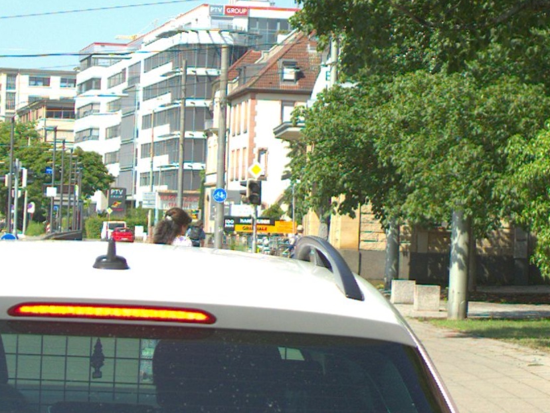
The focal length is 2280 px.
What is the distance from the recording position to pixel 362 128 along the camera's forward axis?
169 feet

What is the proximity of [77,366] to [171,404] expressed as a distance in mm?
200

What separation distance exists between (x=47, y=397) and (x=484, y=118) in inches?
1437

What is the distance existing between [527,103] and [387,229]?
2077 centimetres

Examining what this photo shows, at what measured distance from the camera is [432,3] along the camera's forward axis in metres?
29.6

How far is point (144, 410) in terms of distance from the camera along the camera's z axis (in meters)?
3.76

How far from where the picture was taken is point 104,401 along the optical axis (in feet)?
12.3

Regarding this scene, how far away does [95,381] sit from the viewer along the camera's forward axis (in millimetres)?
3924

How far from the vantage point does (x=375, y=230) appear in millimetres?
59085

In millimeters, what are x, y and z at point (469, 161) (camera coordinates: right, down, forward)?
(3296, -760, 38816)

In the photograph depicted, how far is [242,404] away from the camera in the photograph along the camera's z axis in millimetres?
3792

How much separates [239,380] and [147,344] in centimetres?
19

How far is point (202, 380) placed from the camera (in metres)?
3.91

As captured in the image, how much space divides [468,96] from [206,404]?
3534cm

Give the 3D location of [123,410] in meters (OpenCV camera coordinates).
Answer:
(-0.25, 0.33, 3.73)

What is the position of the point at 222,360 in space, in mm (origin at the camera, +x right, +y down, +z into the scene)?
(-91, 264, 3916)

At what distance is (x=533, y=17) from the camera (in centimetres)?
2912

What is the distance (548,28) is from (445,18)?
12.4 feet
